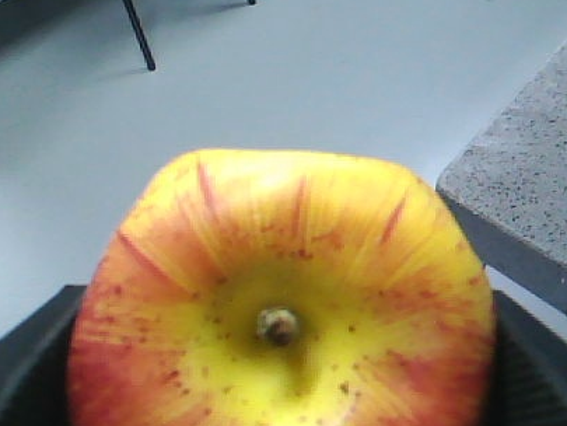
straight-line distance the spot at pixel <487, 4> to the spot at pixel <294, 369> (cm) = 187.5
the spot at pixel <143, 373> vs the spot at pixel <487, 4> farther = spot at pixel <487, 4>
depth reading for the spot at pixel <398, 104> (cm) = 159.8
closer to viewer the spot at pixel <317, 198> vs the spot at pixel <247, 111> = spot at pixel <317, 198>
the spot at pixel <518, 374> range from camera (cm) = 9.3
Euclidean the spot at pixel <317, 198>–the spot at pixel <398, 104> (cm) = 153.8
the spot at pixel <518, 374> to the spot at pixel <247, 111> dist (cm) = 153.0
